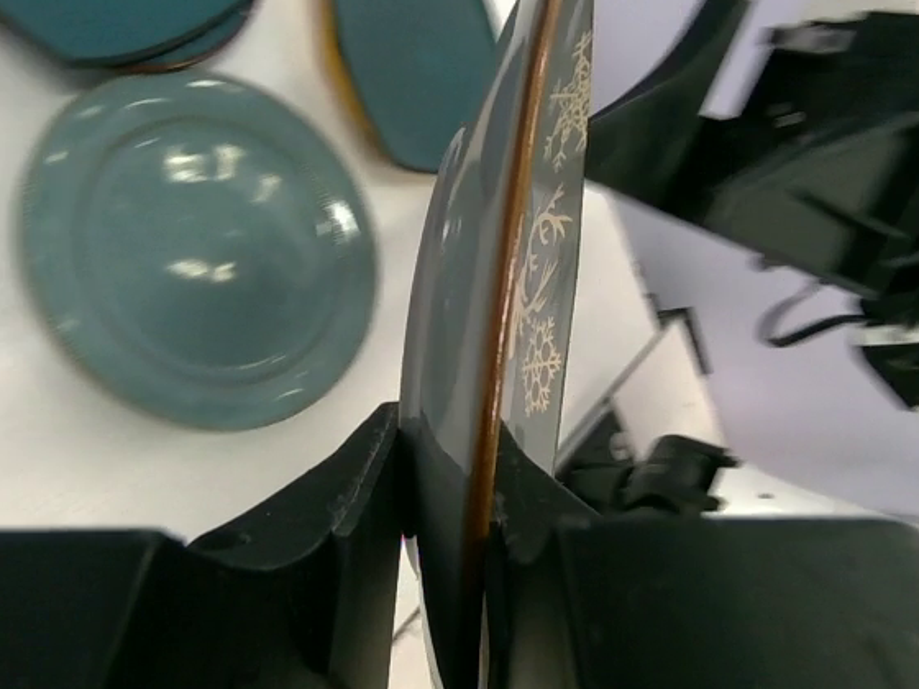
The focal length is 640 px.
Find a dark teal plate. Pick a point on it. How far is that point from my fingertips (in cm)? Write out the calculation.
Where the fingertips would meet: pixel (438, 414), depth ≈ 14.9 cm
Dark teal plate: pixel (197, 233), depth ≈ 37.6 cm
Ahead = object depth − fingertip depth = 37.6 − 14.9 = 22.7 cm
Right of the fingertips ≈ -15.0 cm
Down from the fingertips ≈ -8.1 cm
Straight-line distance = √(ahead² + right² + down²) = √(22.7² + (-15.0)² + (-8.1)²) = 28.4 cm
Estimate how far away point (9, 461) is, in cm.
31.5
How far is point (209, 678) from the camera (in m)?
0.04
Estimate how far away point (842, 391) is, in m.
0.73
